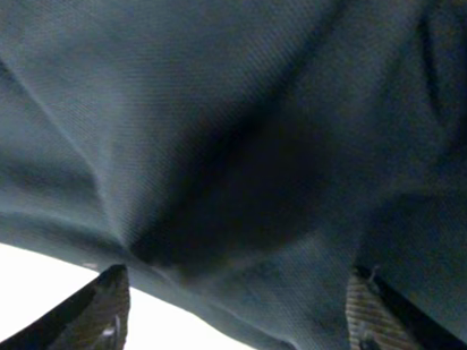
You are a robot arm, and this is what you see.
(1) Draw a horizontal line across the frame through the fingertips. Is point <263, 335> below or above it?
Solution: below
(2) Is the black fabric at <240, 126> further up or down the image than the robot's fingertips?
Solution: up
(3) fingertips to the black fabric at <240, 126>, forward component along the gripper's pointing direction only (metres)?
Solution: 0.007
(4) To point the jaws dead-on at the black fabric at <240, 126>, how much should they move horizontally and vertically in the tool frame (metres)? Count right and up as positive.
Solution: (0.001, 0.043)
